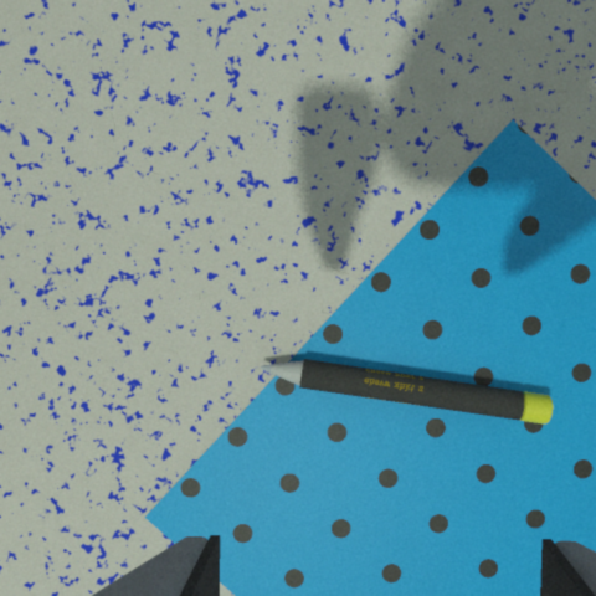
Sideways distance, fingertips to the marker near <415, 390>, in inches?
Right by 1.0 in
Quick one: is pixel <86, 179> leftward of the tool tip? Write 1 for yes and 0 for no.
1
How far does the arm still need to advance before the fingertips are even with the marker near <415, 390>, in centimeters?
16.1 cm
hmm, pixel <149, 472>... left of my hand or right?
Left
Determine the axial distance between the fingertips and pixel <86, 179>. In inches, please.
6.8 in
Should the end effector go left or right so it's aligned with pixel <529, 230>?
Right
